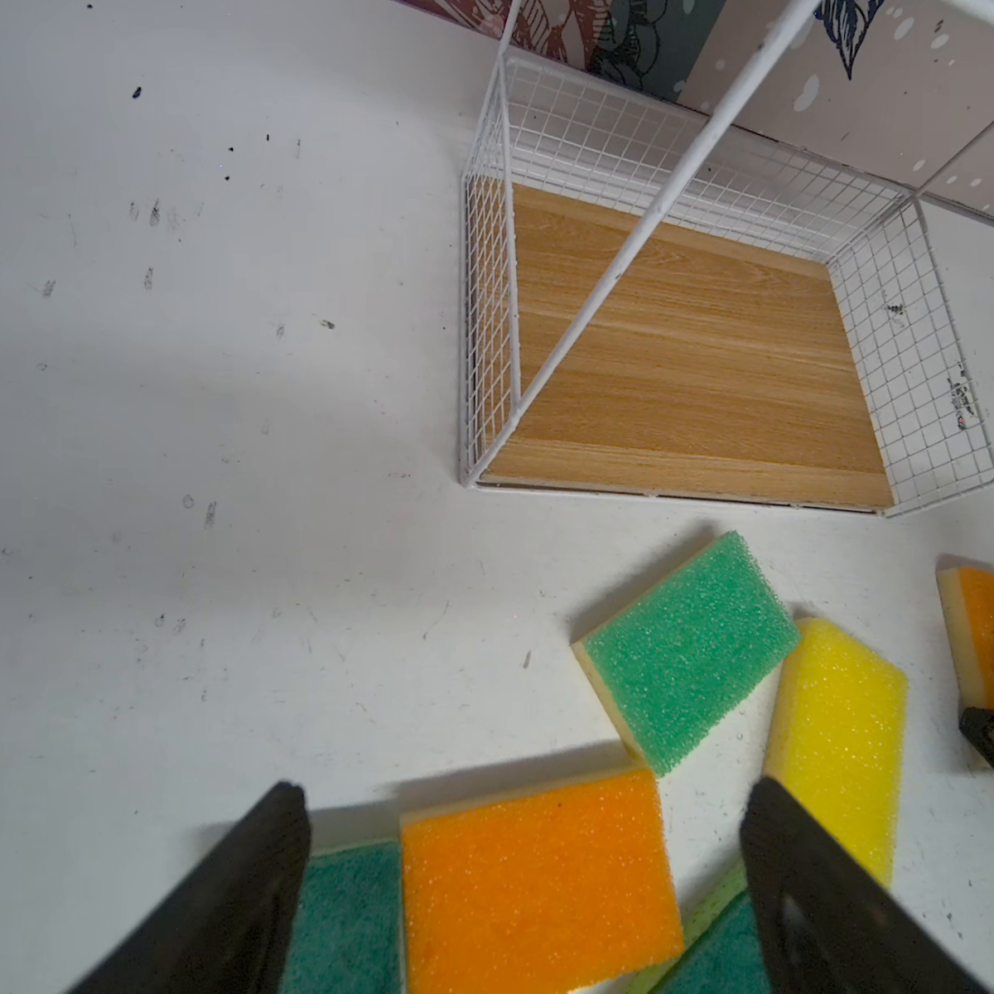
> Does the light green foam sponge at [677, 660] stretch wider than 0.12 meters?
No.
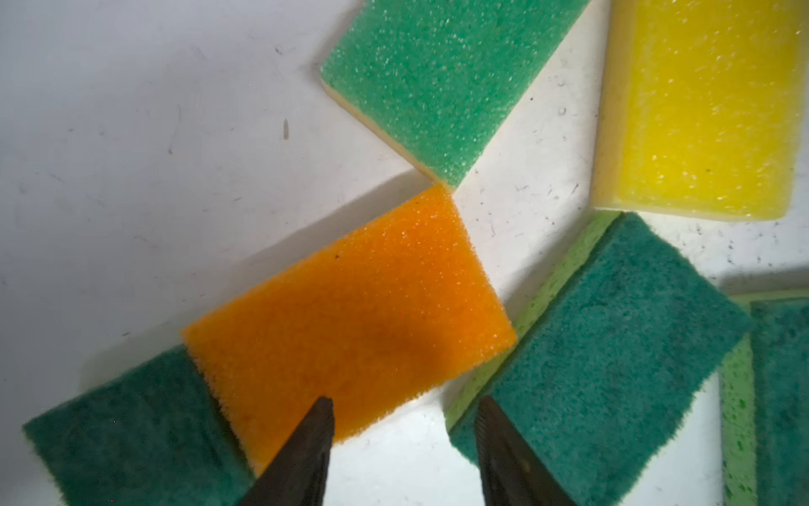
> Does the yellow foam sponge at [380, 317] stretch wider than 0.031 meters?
Yes.
